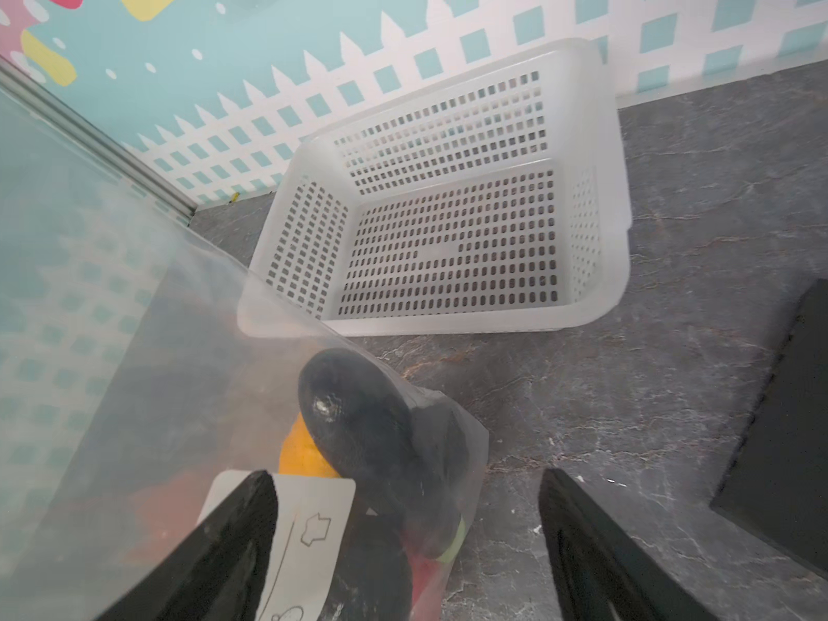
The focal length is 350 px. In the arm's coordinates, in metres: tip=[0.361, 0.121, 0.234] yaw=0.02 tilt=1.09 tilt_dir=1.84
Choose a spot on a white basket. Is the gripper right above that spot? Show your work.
White basket: at (448, 218)
Spot straight below the gripper: (531, 517)
Gap right in the image ≈ -0.038 m
Gap up in the image ≈ 0.296 m
Image right, in the arm's axes = (cos(yaw), sin(yaw)) = (cos(0.02), sin(0.02)) = (1.000, 0.020)
Image up, in the arm's axes = (-sin(yaw), cos(yaw)) = (-0.020, 1.000)
Move = gap right · image right + gap up · image up = -0.038 · (1.000, 0.020) + 0.296 · (-0.020, 1.000) = (-0.044, 0.295) m
New position = tip + move = (0.361, 0.121) + (-0.044, 0.295) = (0.317, 0.416) m
Length of the move = √((-0.044)² + 0.295²) = 0.298 m
Lined up (within 0.02 m)? 0.298 ≥ 0.02, so no
